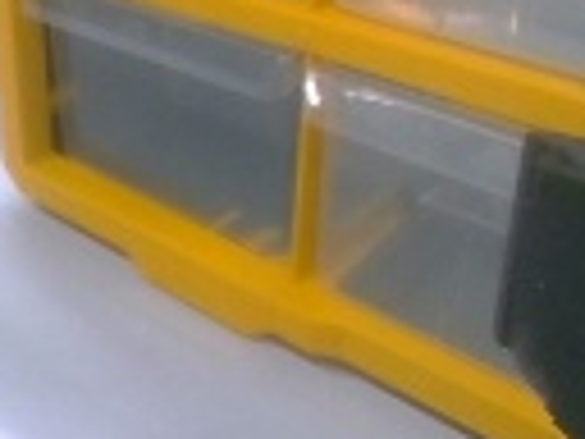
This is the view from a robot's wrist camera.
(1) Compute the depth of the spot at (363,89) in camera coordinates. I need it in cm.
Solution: 27.8
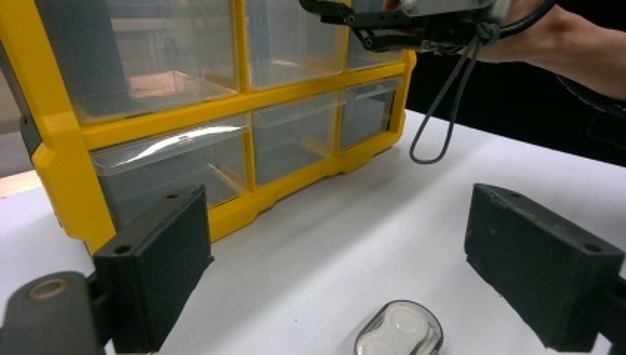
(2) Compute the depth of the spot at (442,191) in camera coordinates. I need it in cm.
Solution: 37.4
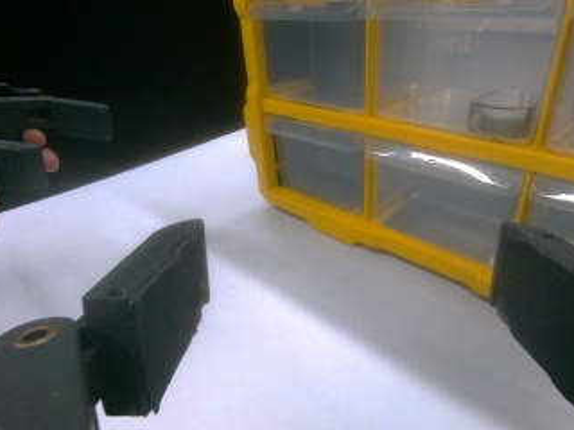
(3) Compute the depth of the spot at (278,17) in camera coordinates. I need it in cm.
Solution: 31.0
